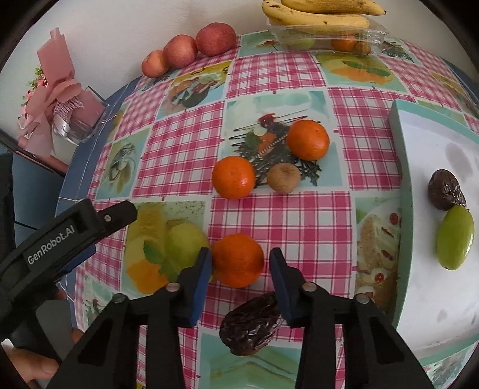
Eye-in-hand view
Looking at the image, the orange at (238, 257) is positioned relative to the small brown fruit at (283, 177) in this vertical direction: down.
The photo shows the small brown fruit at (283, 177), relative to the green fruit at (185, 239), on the right.
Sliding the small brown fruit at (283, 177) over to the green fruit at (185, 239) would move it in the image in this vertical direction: down.
